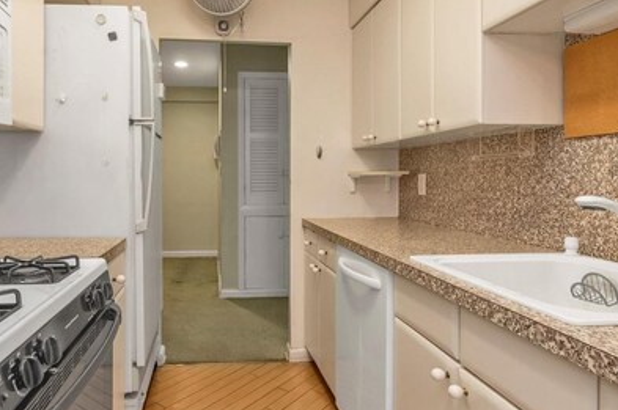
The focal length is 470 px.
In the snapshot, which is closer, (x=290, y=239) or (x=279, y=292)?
(x=290, y=239)

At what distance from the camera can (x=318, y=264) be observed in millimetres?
2630

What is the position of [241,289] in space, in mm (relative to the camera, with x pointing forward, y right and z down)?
(4404, -646, 784)

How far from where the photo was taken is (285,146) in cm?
435

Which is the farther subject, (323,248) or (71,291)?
(323,248)

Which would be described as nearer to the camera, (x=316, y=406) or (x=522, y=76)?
(x=522, y=76)

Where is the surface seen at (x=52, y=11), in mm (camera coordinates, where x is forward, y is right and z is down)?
(1826, -1068, -805)

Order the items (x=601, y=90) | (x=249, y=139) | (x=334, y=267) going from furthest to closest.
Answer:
(x=249, y=139) > (x=334, y=267) > (x=601, y=90)

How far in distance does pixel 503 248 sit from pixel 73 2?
239 centimetres

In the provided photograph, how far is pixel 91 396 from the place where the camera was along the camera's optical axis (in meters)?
1.09

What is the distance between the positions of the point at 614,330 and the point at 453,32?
48.0 inches

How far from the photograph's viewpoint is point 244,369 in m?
2.81

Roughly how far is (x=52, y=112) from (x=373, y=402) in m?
1.67

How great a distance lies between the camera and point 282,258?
4484 millimetres

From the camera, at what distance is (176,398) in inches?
94.7

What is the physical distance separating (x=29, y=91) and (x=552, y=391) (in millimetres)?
1784

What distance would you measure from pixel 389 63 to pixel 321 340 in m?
1.46

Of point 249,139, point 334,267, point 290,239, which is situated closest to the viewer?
point 334,267

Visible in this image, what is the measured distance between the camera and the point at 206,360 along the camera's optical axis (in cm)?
290

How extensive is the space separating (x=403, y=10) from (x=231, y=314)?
8.66ft

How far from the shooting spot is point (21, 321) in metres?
0.76

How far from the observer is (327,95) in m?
2.97

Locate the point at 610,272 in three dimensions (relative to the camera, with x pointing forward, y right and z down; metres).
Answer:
(1.38, 0.79, 0.18)
